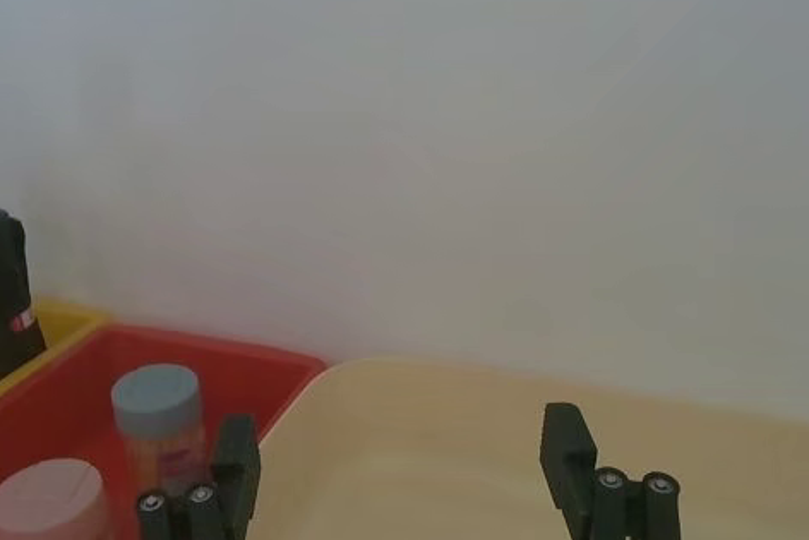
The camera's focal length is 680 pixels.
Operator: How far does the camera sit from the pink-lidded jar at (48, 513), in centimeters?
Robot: Its depth is about 29.9 centimeters.
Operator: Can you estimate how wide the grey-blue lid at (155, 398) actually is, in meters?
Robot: The grey-blue lid at (155, 398): about 0.047 meters.
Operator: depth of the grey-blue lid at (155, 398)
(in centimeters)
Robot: Approximately 38.1 centimeters.
